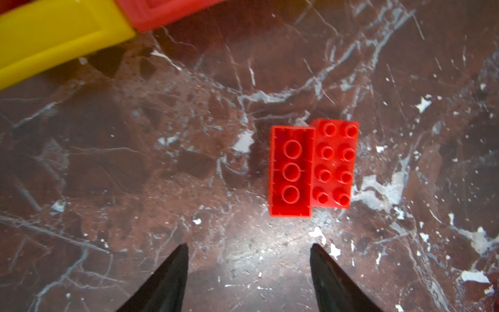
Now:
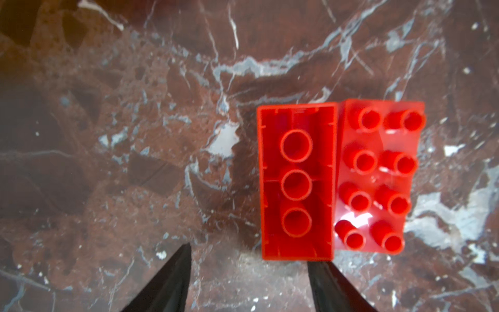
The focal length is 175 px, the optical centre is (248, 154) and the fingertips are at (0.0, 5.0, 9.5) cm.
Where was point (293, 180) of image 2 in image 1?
[289, 169]
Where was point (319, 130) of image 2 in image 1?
[305, 140]
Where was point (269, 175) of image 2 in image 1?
[276, 166]
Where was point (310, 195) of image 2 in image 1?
[299, 178]
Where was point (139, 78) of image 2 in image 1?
[189, 100]
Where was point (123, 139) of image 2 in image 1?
[175, 140]
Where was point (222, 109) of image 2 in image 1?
[243, 122]
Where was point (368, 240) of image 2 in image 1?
[330, 198]
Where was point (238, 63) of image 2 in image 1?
[254, 94]
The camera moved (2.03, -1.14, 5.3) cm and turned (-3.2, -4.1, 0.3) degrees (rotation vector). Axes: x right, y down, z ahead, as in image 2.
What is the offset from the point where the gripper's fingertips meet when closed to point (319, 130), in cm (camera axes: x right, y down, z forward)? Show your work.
Match in image 1: (305, 140)
Lens distortion: small
With the camera's turn undone = (305, 140) rotated by (3.2, 4.1, -0.3) degrees = (320, 129)
Shift in x = 320 - 319 = 1 px, too small to triangulate
Depth by eye: about 7.6 cm
Right of the camera = (x - centre x) * depth / focal length = (319 - 248) * 7.6 / 175 = 3.1 cm
Down from the camera = (y - centre y) * depth / focal length = (130 - 154) * 7.6 / 175 = -1.0 cm
From the fingertips = (right, down, depth) - fingertips = (3.1, -1.0, 7.6) - (0.0, 5.0, 9.5) = (3.1, -6.0, -1.9) cm
Between the fingers? no
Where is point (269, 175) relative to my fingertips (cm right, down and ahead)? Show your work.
Match in image 1: (276, 166)
Lens distortion: small
With the camera's turn undone = (276, 166) rotated by (3.2, 4.1, -0.3) degrees = (289, 156)
Shift in x = 289 - 269 = 20 px
Pixels from centre = 289 - 248 = 41 px
Depth = (focal length * move right - pixels from centre * move ahead) / shift = (175 * 2.03 - 41 * 5.3) / 20 = (355.25 - 217.3) / 20 = 137.95 / 20 = 6.9 cm
Right of the camera = (x - centre x) * depth / focal length = (269 - 248) * 6.9 / 175 = 0.8 cm
Down from the camera = (y - centre y) * depth / focal length = (175 - 154) * 6.9 / 175 = 0.8 cm
From the fingertips = (right, down, depth) - fingertips = (0.8, 0.8, 6.9) - (0.0, 5.0, 9.5) = (0.8, -4.2, -2.6) cm
Between the fingers? no
